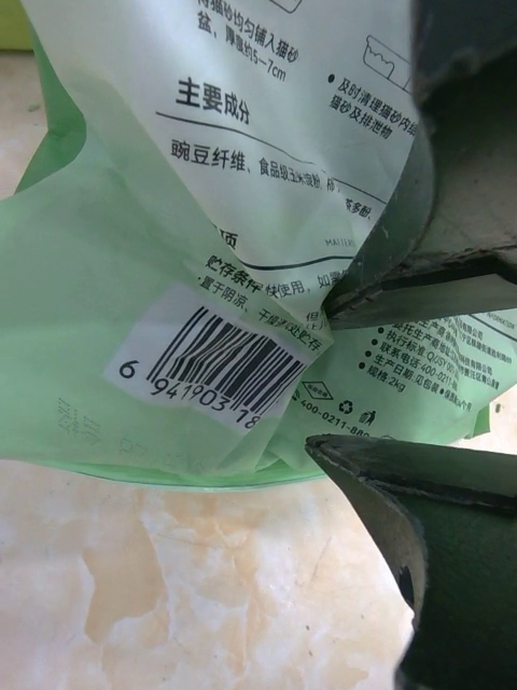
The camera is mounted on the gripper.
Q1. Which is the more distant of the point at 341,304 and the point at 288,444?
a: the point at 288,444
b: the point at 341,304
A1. a

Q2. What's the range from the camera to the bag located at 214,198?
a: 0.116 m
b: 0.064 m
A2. a

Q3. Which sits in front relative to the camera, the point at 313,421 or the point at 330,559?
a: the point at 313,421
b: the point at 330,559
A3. a

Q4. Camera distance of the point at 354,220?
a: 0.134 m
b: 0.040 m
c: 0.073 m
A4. a

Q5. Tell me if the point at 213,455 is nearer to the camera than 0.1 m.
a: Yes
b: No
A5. b

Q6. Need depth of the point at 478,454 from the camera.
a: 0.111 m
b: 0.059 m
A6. a

